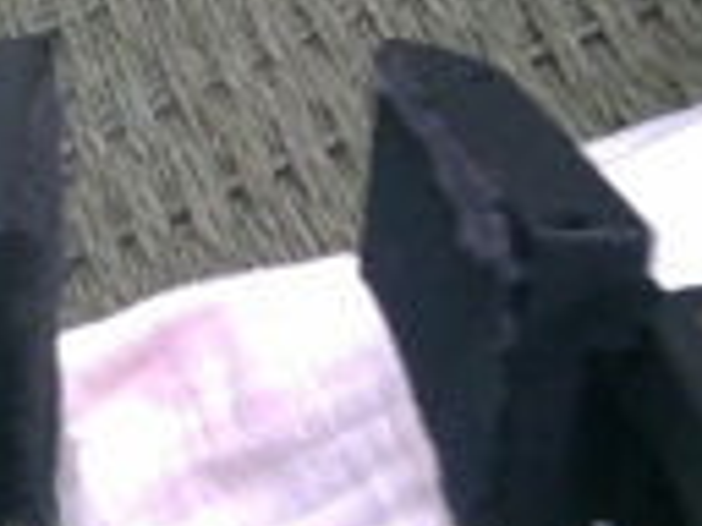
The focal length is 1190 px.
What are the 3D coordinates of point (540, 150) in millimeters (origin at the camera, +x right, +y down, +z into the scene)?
(14, -8, 92)

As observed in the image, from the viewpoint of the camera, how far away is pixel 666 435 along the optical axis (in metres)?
0.077

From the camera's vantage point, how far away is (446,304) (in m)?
0.093

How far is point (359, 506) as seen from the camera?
0.177m

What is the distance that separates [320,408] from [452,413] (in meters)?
0.085

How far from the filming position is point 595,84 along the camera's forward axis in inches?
8.81

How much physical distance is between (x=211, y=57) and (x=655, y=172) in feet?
0.289

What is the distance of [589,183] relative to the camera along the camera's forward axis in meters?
0.087

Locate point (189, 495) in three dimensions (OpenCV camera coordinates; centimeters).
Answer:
(-2.4, 3.4, 17.7)

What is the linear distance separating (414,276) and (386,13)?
13.8 centimetres

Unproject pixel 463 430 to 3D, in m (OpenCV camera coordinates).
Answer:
(0.008, 0.012, 0.090)

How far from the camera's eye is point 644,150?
7.14 inches

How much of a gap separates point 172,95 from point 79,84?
0.062ft

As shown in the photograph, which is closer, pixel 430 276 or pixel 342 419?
pixel 430 276

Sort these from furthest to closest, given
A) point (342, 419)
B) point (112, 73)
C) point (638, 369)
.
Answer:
point (112, 73) > point (342, 419) > point (638, 369)

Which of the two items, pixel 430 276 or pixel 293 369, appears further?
pixel 293 369

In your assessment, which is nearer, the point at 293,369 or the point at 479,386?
the point at 479,386

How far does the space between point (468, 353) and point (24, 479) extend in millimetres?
33

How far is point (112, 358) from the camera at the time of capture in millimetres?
180

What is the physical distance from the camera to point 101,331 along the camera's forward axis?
182 millimetres

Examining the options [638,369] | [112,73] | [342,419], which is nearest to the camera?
[638,369]

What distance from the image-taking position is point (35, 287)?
83 mm

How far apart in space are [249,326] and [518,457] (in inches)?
3.79
